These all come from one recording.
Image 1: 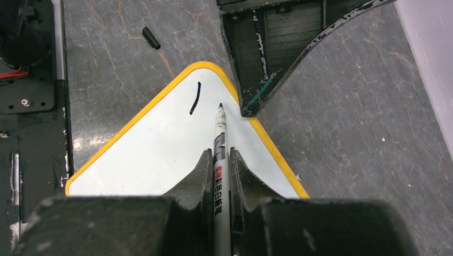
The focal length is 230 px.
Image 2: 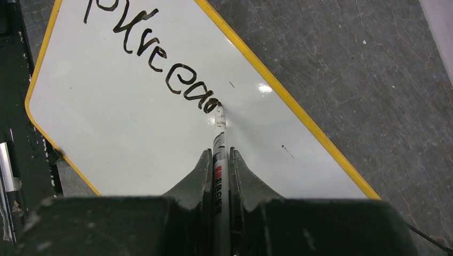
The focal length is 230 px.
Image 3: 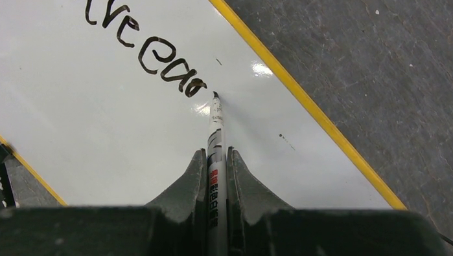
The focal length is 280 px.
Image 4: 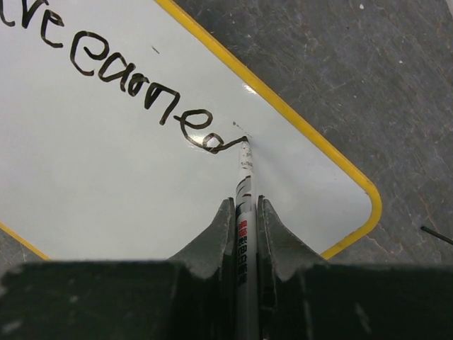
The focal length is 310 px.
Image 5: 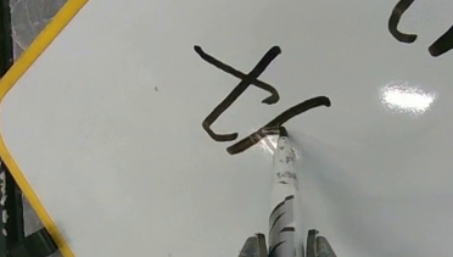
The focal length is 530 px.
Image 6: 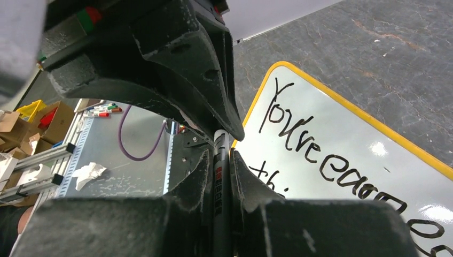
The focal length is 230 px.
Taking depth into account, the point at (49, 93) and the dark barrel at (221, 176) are 162 inches apart.
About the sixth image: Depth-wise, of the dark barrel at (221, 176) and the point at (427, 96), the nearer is the dark barrel at (221, 176).
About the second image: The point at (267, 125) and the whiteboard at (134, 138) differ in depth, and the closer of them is the point at (267, 125).
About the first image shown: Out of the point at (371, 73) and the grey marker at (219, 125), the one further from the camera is the point at (371, 73).
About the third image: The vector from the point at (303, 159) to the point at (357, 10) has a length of 14 inches.
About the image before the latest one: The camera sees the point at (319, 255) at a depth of 5 inches.
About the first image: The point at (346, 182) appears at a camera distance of 16 inches.
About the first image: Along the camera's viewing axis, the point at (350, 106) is 18 inches out.
